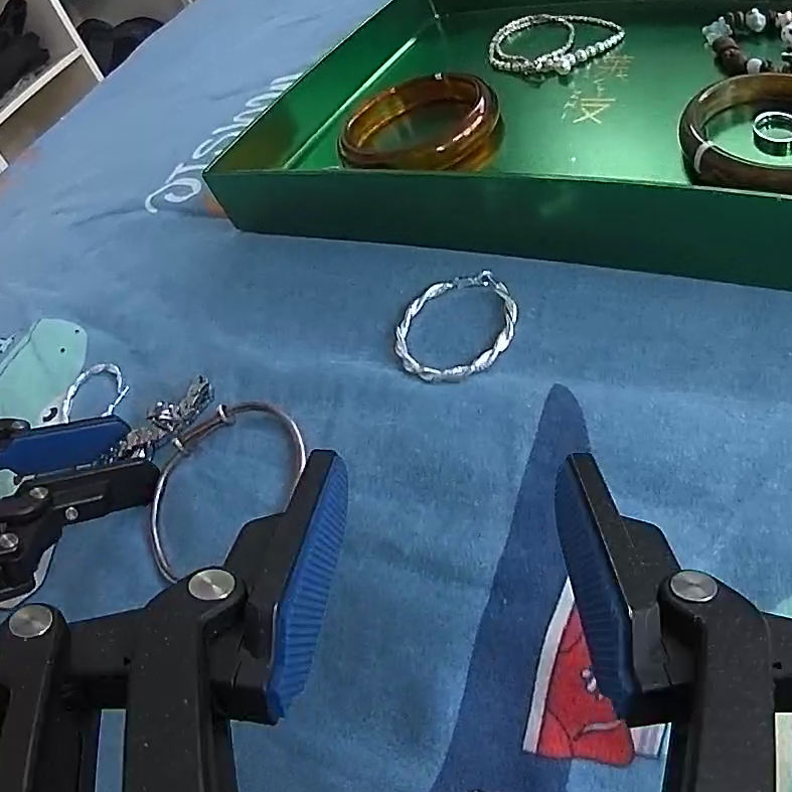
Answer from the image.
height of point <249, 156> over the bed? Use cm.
About 2.6 centimetres

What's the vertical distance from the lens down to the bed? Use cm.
About 14.1 centimetres

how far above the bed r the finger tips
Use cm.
About 2.8 centimetres

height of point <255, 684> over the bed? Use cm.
About 7.6 centimetres

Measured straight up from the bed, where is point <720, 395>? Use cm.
About 0.0 centimetres

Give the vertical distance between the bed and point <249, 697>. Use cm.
About 7.5 centimetres

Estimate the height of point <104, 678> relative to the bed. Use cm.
About 8.3 centimetres

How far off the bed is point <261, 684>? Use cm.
About 7.6 centimetres

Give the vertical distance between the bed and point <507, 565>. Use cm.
About 0.0 centimetres

